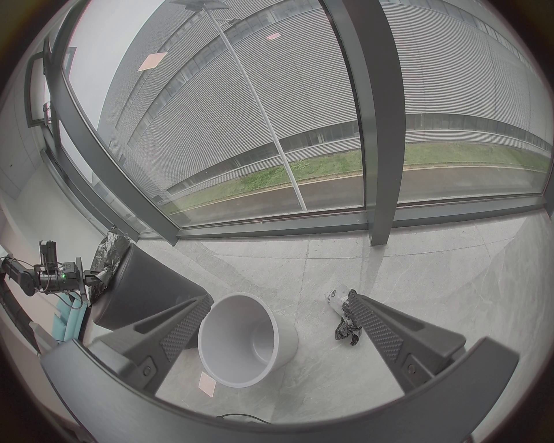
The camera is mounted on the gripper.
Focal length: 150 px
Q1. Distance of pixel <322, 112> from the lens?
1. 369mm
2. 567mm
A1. 1

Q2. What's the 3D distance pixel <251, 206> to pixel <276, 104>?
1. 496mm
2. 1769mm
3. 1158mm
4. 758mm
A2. 1

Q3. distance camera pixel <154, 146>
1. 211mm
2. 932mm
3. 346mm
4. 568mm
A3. 4

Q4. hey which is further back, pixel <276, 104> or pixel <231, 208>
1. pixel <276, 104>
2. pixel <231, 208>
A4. 2

